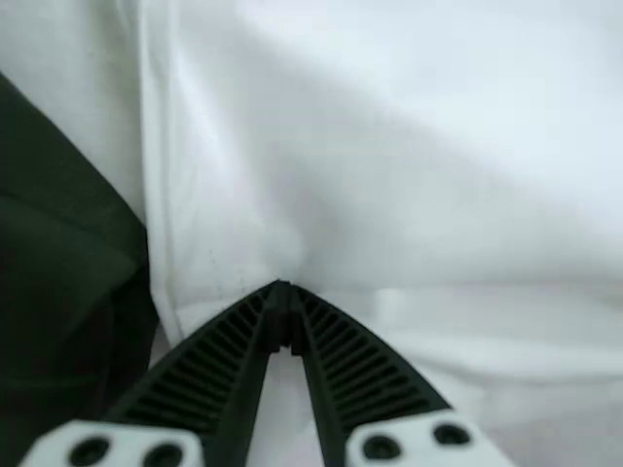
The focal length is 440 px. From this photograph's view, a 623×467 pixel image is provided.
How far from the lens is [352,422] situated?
0.077 m

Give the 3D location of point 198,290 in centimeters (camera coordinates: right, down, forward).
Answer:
(-3.2, 1.6, 12.3)

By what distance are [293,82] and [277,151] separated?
0.017 metres

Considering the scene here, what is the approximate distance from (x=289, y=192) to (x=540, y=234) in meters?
0.069

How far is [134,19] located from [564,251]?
0.125m

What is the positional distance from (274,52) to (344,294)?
0.067 meters

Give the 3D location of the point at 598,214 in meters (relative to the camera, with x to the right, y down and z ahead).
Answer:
(0.074, -0.005, 0.114)

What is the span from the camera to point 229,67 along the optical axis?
0.351 ft

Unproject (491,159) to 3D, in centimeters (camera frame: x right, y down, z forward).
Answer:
(4.5, -1.8, 10.9)

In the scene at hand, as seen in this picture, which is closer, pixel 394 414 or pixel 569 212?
pixel 394 414

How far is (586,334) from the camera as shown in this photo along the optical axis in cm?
12.8

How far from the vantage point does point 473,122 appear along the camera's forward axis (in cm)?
10.8

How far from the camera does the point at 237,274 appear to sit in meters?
0.123

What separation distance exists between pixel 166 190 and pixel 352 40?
0.193 ft

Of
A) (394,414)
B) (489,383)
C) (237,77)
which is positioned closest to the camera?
(394,414)

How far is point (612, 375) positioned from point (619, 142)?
6.8 centimetres

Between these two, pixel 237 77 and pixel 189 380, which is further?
pixel 237 77

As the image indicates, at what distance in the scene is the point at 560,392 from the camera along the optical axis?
5.14 inches

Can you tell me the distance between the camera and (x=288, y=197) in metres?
0.118

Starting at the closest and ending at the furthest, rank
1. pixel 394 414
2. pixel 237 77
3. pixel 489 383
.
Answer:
pixel 394 414
pixel 237 77
pixel 489 383

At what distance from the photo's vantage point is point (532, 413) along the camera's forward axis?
0.434 feet

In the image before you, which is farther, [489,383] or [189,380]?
[489,383]

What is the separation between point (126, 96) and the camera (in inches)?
4.20
